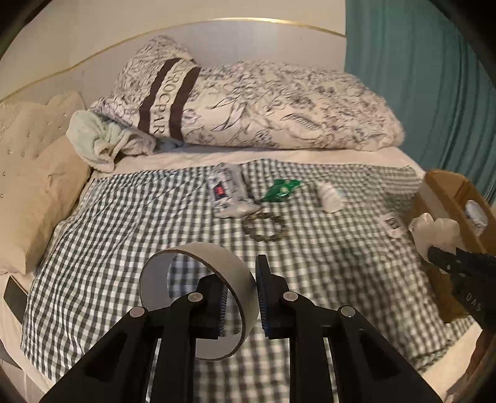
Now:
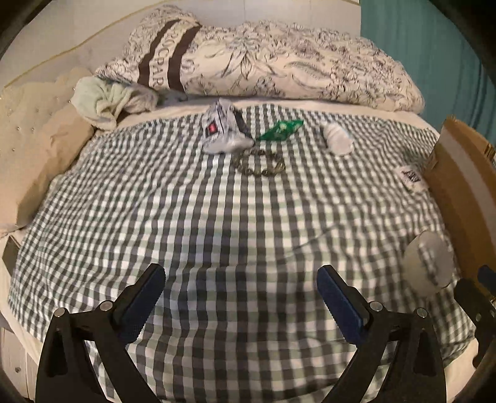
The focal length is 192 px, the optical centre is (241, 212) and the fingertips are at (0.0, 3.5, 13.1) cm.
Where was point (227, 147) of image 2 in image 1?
[237, 213]
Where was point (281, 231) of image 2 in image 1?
[291, 289]
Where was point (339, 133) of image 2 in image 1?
[333, 196]
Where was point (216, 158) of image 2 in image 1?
[227, 222]
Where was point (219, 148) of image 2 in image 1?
[230, 213]
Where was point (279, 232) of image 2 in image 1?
[289, 290]
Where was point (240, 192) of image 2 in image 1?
[254, 258]
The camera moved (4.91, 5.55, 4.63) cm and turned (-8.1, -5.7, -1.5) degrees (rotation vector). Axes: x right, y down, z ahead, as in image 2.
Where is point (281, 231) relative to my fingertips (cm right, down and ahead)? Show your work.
In image 1: (291, 289)
Lens distortion: too large to triangulate
Depth by eye: about 20.7 cm
Right of the camera: about 4.5 cm
Down from the camera: about 2.0 cm
From the fingertips = (right, down, depth) - fingertips = (4.5, 2.0, 20.7) - (0.0, 3.5, 13.1) = (4.5, -1.5, 7.6) cm
Between the fingers? no
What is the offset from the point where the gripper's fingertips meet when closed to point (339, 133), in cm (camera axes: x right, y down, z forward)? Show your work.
In image 1: (333, 196)
Lens distortion: too large to triangulate
Depth by eye: about 26.4 cm
Right of the camera: about 16.0 cm
Down from the camera: about -12.9 cm
From the fingertips = (right, down, depth) - fingertips = (16.0, -12.9, 26.4) - (0.0, 3.5, 13.1) = (16.0, -16.4, 13.3) cm
Between the fingers? no
